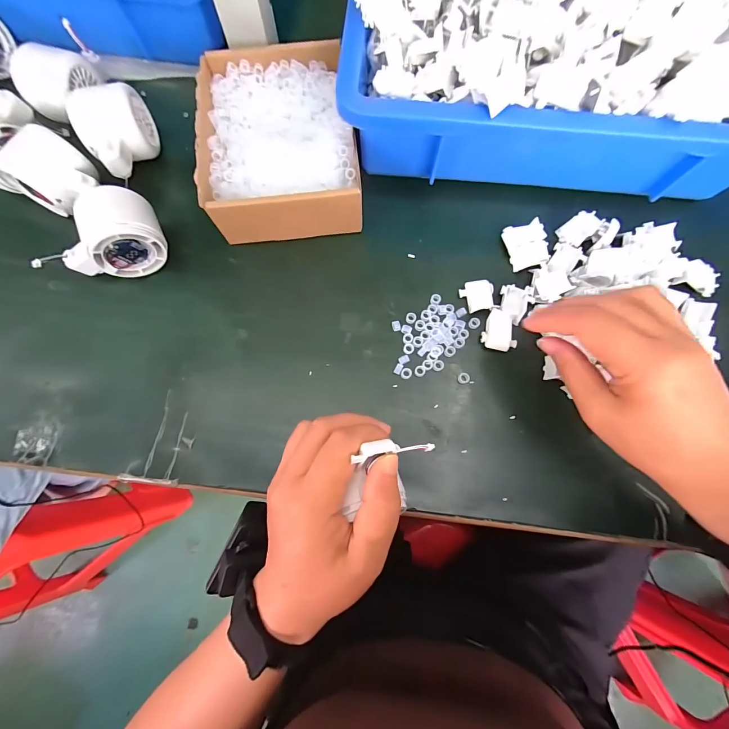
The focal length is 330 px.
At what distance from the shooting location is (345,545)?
0.181 m

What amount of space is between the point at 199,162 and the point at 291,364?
0.185m

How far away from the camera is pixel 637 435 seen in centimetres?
18.8

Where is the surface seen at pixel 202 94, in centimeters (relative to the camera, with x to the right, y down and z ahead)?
(-14.3, -23.8, 28.9)

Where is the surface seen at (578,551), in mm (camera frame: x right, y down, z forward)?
(250, 218, 383)

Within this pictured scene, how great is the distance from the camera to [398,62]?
0.266 meters

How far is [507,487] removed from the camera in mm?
260

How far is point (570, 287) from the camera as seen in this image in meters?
0.285

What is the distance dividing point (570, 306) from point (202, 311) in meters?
0.297

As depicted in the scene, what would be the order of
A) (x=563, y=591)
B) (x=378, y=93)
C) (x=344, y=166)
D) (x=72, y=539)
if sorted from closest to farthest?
(x=378, y=93) < (x=344, y=166) < (x=563, y=591) < (x=72, y=539)

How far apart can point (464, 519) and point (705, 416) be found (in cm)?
16.1

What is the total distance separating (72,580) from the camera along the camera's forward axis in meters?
0.777

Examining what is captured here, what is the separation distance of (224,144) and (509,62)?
24.4cm

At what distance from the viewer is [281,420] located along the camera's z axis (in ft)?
0.904

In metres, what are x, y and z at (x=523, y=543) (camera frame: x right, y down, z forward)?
(0.182, 0.204, 0.376)

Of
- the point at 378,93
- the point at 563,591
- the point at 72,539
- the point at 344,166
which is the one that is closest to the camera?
the point at 378,93

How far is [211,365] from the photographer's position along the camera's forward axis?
287mm

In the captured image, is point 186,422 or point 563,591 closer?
point 186,422

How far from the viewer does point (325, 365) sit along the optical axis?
11.30 inches

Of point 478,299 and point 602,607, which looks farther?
point 602,607

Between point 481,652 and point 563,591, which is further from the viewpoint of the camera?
point 563,591

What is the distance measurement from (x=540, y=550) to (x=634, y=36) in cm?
47.8

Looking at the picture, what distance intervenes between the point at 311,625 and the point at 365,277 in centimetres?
26.4
